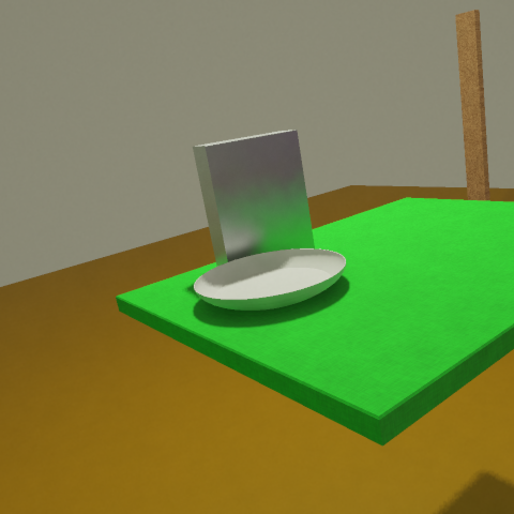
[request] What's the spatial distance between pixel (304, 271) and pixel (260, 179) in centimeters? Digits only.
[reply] 19
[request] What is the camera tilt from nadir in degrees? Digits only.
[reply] 75
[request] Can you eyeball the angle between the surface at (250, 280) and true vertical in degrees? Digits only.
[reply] 89
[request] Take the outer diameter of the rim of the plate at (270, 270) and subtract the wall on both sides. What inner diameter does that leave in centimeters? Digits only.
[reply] 23
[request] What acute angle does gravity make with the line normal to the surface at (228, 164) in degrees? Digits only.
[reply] 90
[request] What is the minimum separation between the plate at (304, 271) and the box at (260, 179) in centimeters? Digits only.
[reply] 3
